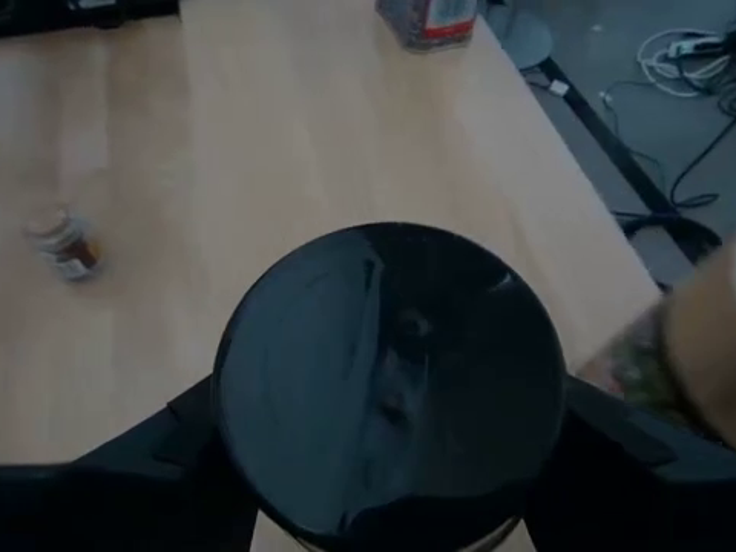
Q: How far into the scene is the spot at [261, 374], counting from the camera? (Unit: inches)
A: 2.7 inches
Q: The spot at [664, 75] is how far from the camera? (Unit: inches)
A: 72.2 inches
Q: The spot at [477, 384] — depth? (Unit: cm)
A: 6.9 centimetres
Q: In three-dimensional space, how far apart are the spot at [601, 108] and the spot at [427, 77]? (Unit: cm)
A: 165.4 centimetres
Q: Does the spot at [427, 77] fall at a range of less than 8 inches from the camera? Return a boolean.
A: false
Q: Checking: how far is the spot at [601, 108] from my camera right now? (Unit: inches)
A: 67.6 inches
